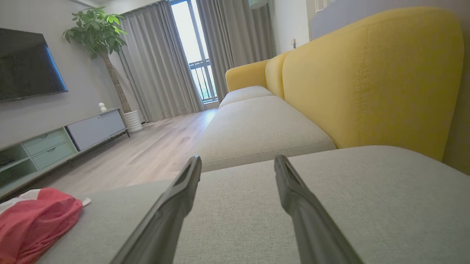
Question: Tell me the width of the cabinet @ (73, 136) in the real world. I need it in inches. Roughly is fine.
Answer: 13

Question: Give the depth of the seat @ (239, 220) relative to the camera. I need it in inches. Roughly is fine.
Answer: 11

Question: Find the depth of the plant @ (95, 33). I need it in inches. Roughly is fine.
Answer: 100

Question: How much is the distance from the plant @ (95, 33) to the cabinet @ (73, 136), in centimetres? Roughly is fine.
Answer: 164

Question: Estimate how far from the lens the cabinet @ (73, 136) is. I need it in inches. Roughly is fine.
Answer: 78

